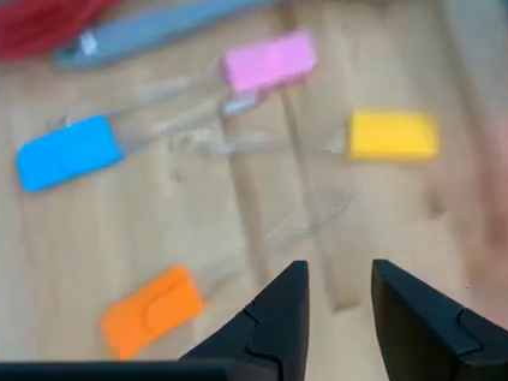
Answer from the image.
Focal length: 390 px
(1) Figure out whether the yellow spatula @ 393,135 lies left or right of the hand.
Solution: right
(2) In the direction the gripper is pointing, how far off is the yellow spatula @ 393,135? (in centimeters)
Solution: 16.5 cm
